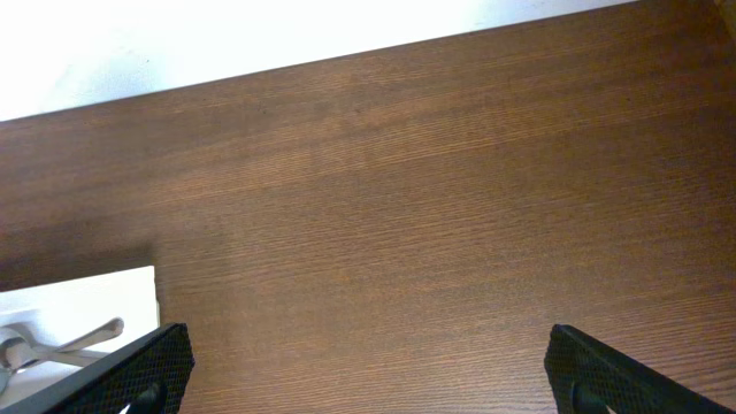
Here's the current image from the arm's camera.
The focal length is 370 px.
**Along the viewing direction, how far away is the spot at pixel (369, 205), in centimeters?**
40.1cm

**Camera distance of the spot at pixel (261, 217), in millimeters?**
407mm

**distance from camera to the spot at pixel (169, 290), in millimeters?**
394mm

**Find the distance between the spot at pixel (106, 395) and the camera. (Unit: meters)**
0.066m

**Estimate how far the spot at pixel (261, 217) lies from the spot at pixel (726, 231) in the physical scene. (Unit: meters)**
0.472m

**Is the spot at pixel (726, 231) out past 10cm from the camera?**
yes

